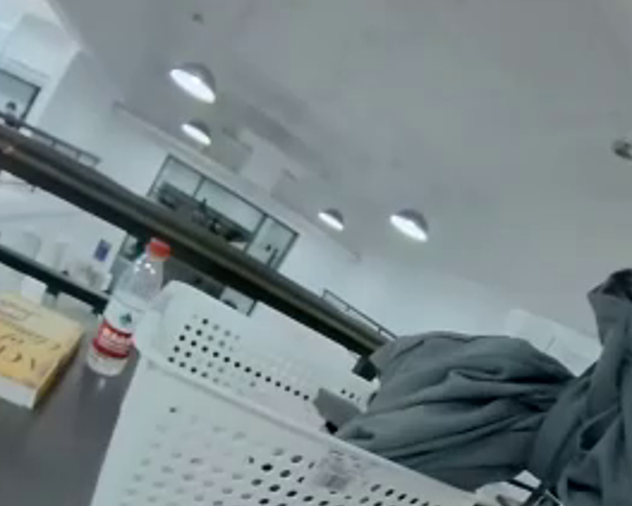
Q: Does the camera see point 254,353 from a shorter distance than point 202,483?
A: No.
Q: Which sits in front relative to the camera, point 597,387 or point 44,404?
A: Point 597,387.
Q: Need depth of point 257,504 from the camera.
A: ~22.1 centimetres.
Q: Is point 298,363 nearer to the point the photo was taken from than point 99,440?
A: No.
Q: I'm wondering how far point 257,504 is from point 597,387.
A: ~28.4 centimetres.
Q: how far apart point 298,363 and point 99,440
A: ~27.7 centimetres.
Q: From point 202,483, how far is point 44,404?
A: ~29.9 centimetres.
